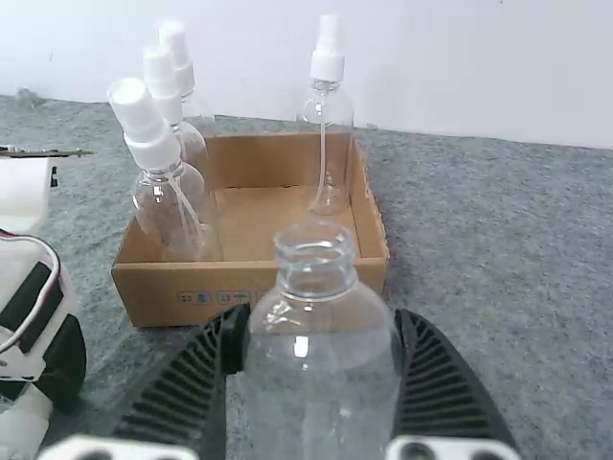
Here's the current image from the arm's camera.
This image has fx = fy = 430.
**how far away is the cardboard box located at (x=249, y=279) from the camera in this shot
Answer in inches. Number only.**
9.8

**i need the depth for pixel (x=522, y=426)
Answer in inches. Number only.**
9.4

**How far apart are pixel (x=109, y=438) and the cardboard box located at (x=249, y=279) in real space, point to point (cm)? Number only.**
17.3

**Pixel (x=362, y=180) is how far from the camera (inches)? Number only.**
13.6

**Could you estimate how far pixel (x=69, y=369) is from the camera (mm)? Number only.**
227

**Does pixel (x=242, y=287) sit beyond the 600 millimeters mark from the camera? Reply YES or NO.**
NO

